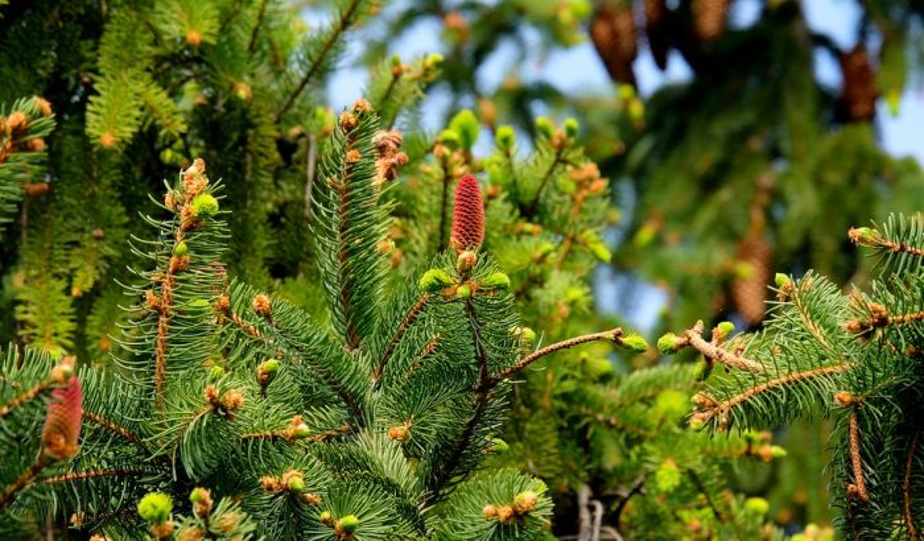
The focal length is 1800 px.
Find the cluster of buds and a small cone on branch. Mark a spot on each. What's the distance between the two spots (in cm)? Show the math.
Cluster of buds: pixel (512, 508), depth ≈ 95.6 cm
Small cone on branch: pixel (754, 279), depth ≈ 266.5 cm
Difference in the image plane ≈ 42.2 cm
Depth difference = 266.5 - 95.6 = 170.9 cm
Distance = sqrt(difference in the image plane^2 + depth difference^2) = sqrt(42.2^2 + 170.9^2) = 176.0 cm
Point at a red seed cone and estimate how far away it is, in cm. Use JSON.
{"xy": [64, 421], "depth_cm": 87.1}
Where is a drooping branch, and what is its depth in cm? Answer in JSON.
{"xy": [759, 389], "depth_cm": 102.1}
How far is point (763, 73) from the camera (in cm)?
287.1
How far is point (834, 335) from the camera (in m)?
1.045
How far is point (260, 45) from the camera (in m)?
1.458
